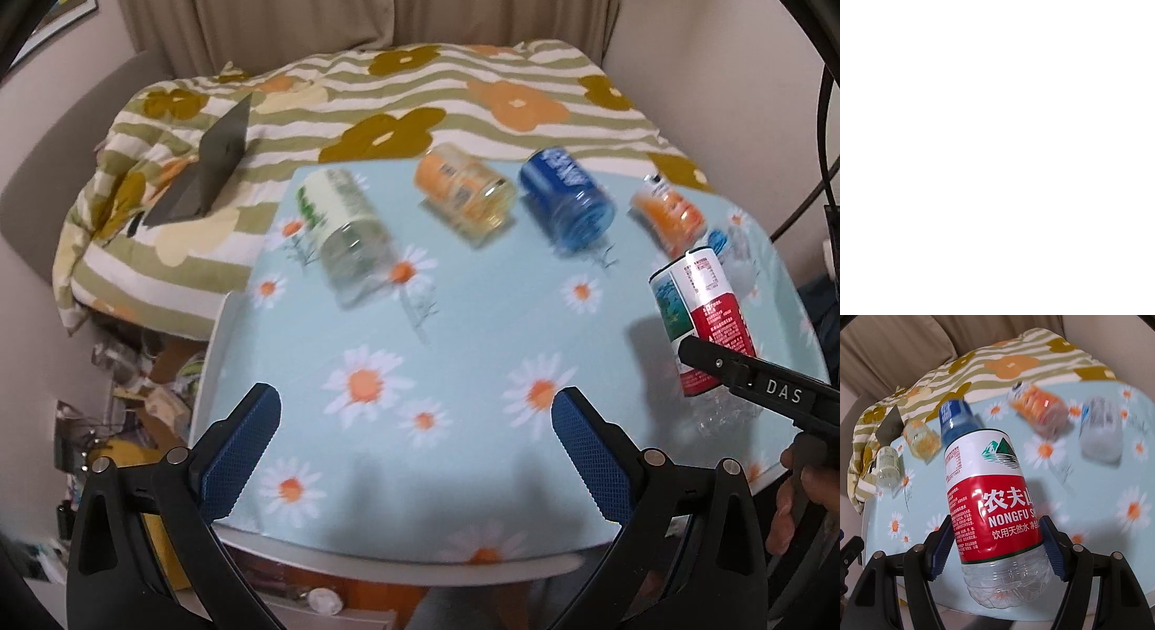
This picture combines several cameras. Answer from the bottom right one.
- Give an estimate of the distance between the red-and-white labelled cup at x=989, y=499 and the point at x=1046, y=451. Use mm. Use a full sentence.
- Taking depth into account, the red-and-white labelled cup at x=989, y=499 and the point at x=1046, y=451 are 145mm apart.
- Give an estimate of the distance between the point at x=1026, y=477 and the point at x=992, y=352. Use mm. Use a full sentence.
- Taking depth into account, the point at x=1026, y=477 and the point at x=992, y=352 are 993mm apart.
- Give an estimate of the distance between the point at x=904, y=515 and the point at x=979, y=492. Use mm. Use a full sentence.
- Taking depth into account, the point at x=904, y=515 and the point at x=979, y=492 are 250mm apart.
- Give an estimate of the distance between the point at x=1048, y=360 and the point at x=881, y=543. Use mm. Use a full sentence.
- Taking depth into account, the point at x=1048, y=360 and the point at x=881, y=543 are 972mm apart.
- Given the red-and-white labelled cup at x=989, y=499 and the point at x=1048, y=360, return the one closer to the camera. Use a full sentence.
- From the camera's viewpoint, the closer of the red-and-white labelled cup at x=989, y=499 and the point at x=1048, y=360 is the red-and-white labelled cup at x=989, y=499.
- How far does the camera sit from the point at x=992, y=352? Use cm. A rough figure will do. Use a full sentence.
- In this image, the depth of the point at x=992, y=352 is roughly 76cm.
